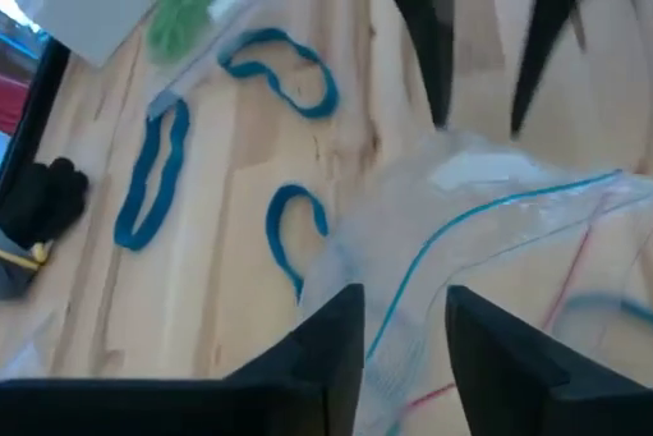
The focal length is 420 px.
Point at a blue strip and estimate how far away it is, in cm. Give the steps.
Pixel: (247, 69)
Edges: (272, 90), (298, 44)
Apparent span = sqrt((298 - 272)^2 + (90 - 44)^2) = 53 px
Real span: about 4.8 cm
Distance = focal length * real span / apparent span = 420 * 4.8 / 53 = 38.0 cm
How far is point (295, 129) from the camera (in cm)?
32.9
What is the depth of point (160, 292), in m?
0.326
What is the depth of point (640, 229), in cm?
20.5
